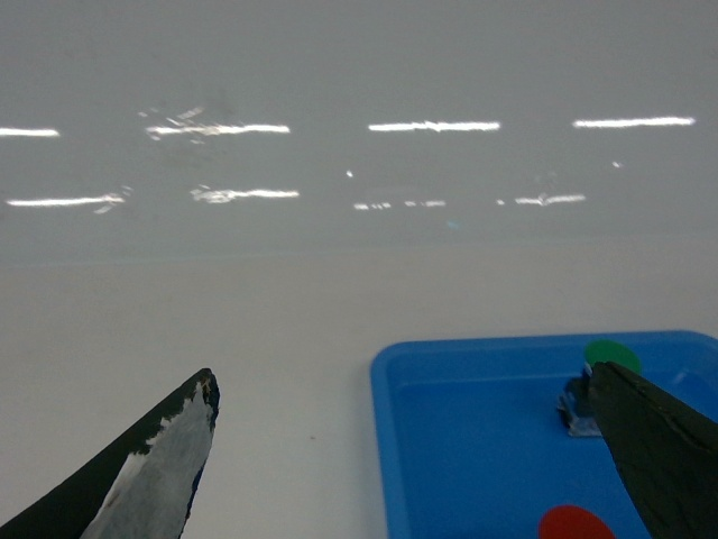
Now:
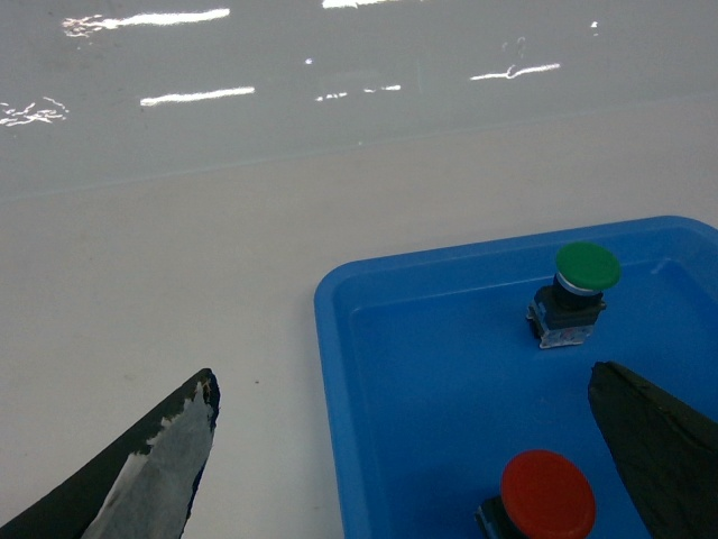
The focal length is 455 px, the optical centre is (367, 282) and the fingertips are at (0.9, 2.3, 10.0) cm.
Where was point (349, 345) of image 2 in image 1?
[397, 414]
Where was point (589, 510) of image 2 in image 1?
out of view
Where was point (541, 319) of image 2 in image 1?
[570, 408]
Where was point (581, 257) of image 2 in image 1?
[606, 351]
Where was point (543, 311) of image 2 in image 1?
[572, 400]
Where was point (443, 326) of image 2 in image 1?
[481, 407]
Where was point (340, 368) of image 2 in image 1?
[392, 429]
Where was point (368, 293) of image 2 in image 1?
[415, 371]
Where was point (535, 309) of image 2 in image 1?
[565, 399]
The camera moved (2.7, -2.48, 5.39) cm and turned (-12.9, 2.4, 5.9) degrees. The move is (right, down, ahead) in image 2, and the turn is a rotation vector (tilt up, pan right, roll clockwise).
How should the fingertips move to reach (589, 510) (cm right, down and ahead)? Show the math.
Match in image 1: out of view, so can't triangulate
Estimated depth ≈ 18.4 cm
Right of the camera = (x - centre x) * depth / focal length = (589 - 367) * 18.4 / 455 = 9.0 cm
Down from the camera = (y - centre y) * depth / focal length = (510 - 282) * 18.4 / 455 = 9.2 cm
Offset = (right, down, depth) - fingertips = (9.0, 9.2, 18.4) - (0.9, 2.3, 10.0) = (8.1, 6.9, 8.4) cm
If I closed now, would that point be between the fingertips? no
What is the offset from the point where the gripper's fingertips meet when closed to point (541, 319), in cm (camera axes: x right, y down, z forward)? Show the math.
Match in image 1: (570, 408)
Lens distortion: small
Corrected for the turn = (570, 408) rotated by (12.9, -2.4, -5.9) degrees = (548, 282)
Shift in y = 282 - 319 = -37 px
Pixels from centre = 282 - 282 = 0 px
Depth = (focal length * move down - pixels from centre * move ahead) / shift = (455 * (-2.48) - 0 * 5.39) / (-37) = (-1128.4 - 0) / (-37) = -1128.4 / (-37) = 30.5 cm
Right of the camera = (x - centre x) * depth / focal length = (541 - 367) * 30.5 / 455 = 11.7 cm
Down from the camera = (y - centre y) * depth / focal length = (319 - 282) * 30.5 / 455 = 2.5 cm
Offset = (right, down, depth) - fingertips = (11.7, 2.5, 30.5) - (0.9, 2.3, 10.0) = (10.8, 0.2, 20.5) cm
If I closed now, would that point be between the fingertips? no
